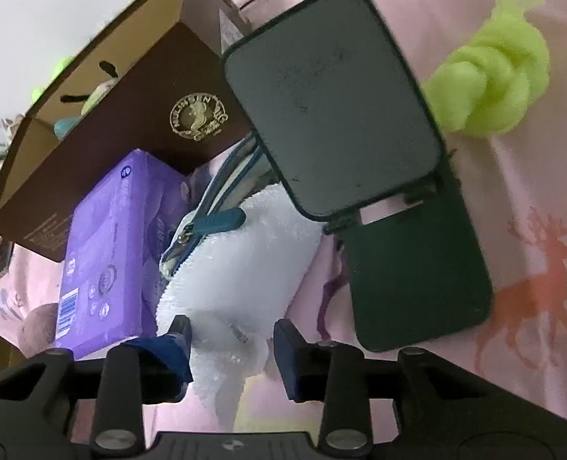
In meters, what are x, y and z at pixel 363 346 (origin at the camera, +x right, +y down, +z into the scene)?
(0.040, 0.056, 0.181)

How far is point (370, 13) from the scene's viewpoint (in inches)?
4.88

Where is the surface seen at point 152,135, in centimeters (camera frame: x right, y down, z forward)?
(-10.0, -7.4, 28.4)

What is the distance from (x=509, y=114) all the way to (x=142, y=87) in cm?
23.3

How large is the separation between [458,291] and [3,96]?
3.193ft

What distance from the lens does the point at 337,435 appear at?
59mm

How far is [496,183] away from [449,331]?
80mm

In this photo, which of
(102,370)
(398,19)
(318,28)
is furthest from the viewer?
(398,19)

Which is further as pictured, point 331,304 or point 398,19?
point 398,19

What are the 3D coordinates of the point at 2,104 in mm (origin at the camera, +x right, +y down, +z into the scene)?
(-664, -309, 727)

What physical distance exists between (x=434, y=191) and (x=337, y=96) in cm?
8.6

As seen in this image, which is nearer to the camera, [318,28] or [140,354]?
[140,354]

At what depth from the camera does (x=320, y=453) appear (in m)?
0.06

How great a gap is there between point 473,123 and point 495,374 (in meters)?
0.12

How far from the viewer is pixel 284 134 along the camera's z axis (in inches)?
6.07

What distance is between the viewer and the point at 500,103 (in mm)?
168

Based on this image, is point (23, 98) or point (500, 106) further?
point (23, 98)

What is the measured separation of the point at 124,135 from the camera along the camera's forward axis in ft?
0.90

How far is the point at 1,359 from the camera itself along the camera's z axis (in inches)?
39.17

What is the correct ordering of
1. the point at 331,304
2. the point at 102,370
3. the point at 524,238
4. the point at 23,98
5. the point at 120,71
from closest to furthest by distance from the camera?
the point at 102,370 < the point at 524,238 < the point at 331,304 < the point at 120,71 < the point at 23,98

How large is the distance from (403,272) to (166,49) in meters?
0.20

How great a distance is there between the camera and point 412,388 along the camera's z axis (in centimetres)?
7.2

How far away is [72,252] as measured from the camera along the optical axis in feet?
0.91
